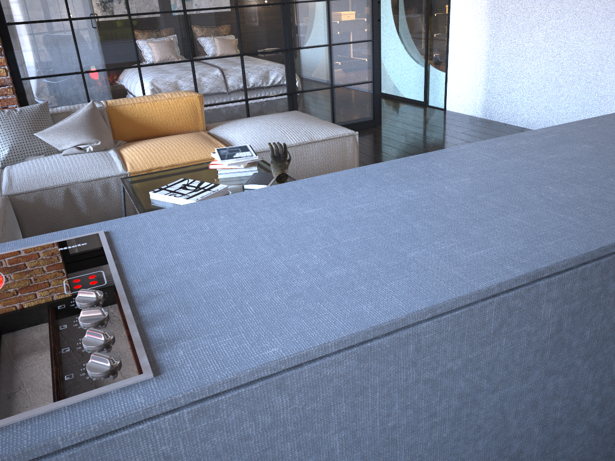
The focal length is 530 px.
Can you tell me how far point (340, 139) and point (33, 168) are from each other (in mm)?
1934

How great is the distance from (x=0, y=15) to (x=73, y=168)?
1464 mm

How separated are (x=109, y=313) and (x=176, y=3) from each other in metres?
3.96

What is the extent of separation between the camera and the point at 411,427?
0.79 metres

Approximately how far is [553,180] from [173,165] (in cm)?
249

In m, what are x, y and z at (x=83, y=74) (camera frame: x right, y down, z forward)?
(-1.69, -1.20, 4.02)

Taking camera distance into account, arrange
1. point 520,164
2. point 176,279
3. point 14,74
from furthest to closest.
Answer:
point 14,74 > point 520,164 > point 176,279

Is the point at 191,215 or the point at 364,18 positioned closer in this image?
the point at 191,215

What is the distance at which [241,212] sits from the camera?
1085 millimetres

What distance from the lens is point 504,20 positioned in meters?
4.82

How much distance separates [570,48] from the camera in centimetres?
429

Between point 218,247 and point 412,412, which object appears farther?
point 218,247

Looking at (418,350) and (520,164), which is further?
(520,164)

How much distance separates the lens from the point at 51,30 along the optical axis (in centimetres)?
385

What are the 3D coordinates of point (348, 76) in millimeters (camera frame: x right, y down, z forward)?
(381, -1480, 5006)

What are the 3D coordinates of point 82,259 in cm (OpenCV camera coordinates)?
(-39, 4, 92)

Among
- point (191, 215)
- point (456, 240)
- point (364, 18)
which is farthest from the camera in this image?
point (364, 18)

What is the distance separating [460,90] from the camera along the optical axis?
18.2 ft

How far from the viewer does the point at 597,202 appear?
3.32 feet

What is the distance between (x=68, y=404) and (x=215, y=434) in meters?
0.17

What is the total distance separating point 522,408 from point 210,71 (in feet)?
13.4

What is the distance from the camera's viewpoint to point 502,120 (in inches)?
202

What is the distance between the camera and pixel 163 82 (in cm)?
430
